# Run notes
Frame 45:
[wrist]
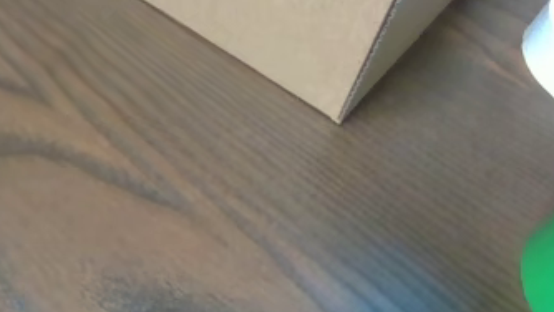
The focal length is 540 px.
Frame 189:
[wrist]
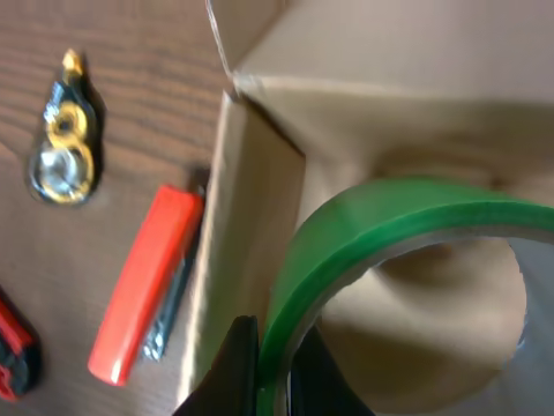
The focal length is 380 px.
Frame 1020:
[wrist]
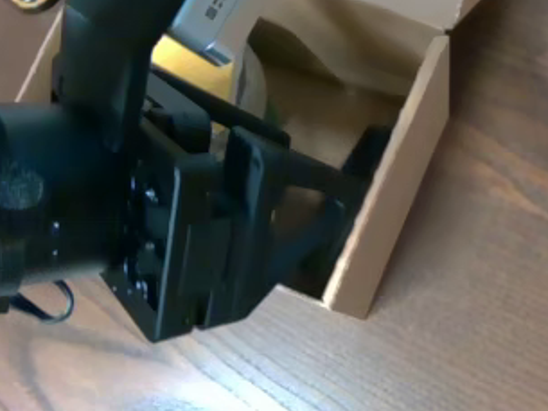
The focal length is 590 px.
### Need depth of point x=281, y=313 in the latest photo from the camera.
0.348 m

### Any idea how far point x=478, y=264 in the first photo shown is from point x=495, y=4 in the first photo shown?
0.179 m

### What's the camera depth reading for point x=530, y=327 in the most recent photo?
0.304 m

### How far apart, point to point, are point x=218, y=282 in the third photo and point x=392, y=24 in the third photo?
0.152 m

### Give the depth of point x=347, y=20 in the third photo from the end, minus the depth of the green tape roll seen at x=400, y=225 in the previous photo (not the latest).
0.159 m

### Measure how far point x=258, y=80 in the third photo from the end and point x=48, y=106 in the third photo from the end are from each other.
0.102 m

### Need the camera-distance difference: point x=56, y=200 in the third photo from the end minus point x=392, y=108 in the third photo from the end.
-0.070 m

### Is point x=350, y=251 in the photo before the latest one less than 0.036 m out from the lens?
No

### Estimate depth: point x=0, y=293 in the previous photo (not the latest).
0.255 m

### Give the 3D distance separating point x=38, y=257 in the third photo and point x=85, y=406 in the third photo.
0.228 m

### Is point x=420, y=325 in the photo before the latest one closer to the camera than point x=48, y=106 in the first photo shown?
Yes

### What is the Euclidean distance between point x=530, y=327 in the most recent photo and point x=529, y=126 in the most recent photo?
0.118 m

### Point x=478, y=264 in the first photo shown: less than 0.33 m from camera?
Yes

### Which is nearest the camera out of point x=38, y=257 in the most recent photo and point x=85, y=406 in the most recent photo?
Point x=38, y=257 in the most recent photo

